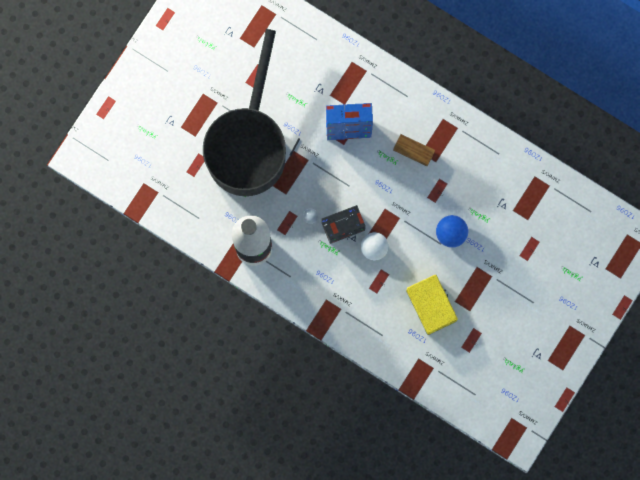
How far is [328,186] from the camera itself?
4.358m

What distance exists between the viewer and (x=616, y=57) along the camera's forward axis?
462.4 centimetres

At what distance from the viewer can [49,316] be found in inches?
197.89

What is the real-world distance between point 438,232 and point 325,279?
253 mm

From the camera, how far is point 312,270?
4.333 m

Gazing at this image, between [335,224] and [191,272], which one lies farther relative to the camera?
[191,272]

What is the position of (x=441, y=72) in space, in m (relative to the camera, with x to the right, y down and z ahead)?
(0.295, -0.407, 5.106)

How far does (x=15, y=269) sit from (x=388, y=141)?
113.6 centimetres

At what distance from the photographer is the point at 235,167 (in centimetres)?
436.0

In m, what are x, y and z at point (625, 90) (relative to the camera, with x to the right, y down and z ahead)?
(0.701, -0.343, 4.822)

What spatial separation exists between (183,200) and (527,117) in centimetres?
109.7

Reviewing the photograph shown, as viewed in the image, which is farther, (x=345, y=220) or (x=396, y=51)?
(x=396, y=51)

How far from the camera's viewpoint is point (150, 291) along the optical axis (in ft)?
16.516

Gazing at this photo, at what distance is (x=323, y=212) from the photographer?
435.0 centimetres

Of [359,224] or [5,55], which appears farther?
[5,55]

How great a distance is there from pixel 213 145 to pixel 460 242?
0.552 metres

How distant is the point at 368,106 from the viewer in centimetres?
420.1
